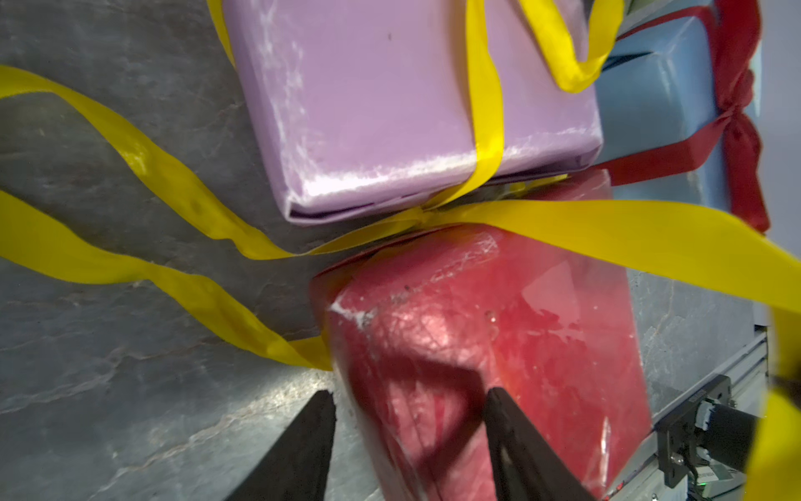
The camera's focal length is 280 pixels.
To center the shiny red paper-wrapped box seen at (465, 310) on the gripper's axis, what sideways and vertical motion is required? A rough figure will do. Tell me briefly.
Shift 2 cm right and 3 cm up.
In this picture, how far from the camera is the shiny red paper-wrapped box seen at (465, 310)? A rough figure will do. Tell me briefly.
It's about 9 cm away.
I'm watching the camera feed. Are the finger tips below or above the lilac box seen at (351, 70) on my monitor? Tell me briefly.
The finger tips appear below the lilac box seen at (351, 70) in the photo.
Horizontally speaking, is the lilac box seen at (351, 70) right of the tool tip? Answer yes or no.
no
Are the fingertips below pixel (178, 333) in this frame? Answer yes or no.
Yes.
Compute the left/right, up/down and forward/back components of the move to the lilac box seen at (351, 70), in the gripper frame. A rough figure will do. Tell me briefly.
It's 1 cm left, 9 cm up and 2 cm forward.
